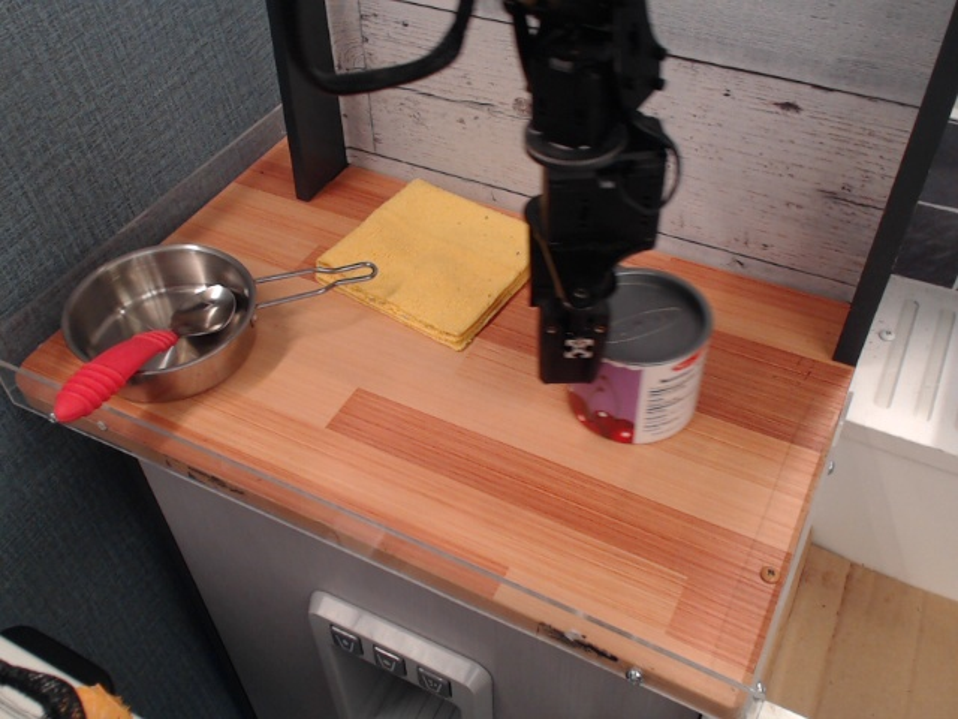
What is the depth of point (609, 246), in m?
0.378
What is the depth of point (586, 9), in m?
0.287
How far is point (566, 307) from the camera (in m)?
0.369
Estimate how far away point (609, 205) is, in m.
0.365
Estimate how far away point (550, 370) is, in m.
0.397
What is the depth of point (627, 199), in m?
0.364
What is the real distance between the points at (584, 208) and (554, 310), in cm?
4.3
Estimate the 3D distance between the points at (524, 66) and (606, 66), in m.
0.034
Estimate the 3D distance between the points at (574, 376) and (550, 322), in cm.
4.5
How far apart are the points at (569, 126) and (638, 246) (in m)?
0.063
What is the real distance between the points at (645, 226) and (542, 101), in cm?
6.9
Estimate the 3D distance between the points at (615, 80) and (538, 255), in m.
0.125
